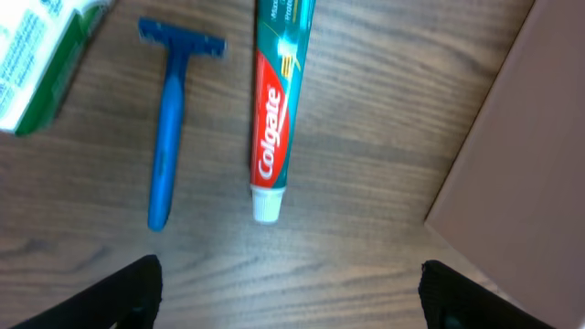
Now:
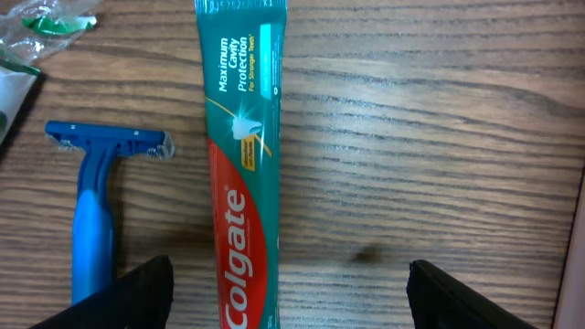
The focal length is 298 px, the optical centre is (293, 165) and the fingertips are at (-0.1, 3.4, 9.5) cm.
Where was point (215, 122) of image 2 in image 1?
[265, 39]
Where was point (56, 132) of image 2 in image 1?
[146, 28]
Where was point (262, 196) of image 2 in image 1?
[291, 96]
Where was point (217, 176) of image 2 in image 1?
[262, 78]
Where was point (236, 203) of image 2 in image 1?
[274, 98]
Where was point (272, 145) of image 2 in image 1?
[301, 62]
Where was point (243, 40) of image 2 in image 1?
out of view
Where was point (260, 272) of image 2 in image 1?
[284, 144]
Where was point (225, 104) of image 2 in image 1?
[274, 27]
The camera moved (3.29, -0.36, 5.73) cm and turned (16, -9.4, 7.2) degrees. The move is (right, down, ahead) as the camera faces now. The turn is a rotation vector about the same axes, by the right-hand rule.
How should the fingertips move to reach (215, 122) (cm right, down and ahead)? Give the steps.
In image 1: (265, 39)
Lens distortion: small
Corrected for the turn = (265, 39) rotated by (-16, 9.4, -7.2) degrees = (305, 130)
Shift in x = 305 - 215 = 90 px
Pixels from centre = 305 - 293 = 12 px
Depth = (focal length * move right - pixels from centre * move ahead) / shift = (298 * 3.29 - 12 * 5.73) / 90 = (980.42 - 68.76) / 90 = 911.66 / 90 = 10.1 cm
Right of the camera = (x - centre x) * depth / focal length = (215 - 293) * 10.1 / 298 = -2.6 cm
Down from the camera = (y - centre y) * depth / focal length = (122 - 165) * 10.1 / 298 = -1.5 cm
Offset = (right, down, depth) - fingertips = (-2.6, -1.5, 10.1) - (-0.1, 3.4, 9.5) = (-2.5, -4.9, 0.6) cm
Would the fingertips close on that exact spot? no
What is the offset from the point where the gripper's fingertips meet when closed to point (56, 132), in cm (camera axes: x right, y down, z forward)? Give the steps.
In image 1: (146, 28)
Lens distortion: small
Corrected for the turn = (146, 28) rotated by (-16, 9.4, -7.2) degrees = (202, 138)
Shift in x = 202 - 56 = 146 px
Pixels from centre = 202 - 293 = -91 px
Depth = (focal length * move right - pixels from centre * move ahead) / shift = (298 * 3.29 - (-91) * 5.73) / 146 = (980.42 - (-521.43)) / 146 = 1501.85 / 146 = 10.3 cm
Right of the camera = (x - centre x) * depth / focal length = (56 - 293) * 10.3 / 298 = -8.2 cm
Down from the camera = (y - centre y) * depth / focal length = (132 - 165) * 10.3 / 298 = -1.1 cm
Offset = (right, down, depth) - fingertips = (-8.2, -1.1, 10.3) - (-0.1, 3.4, 9.5) = (-8.1, -4.5, 0.8) cm
Would the fingertips close on that exact spot? no
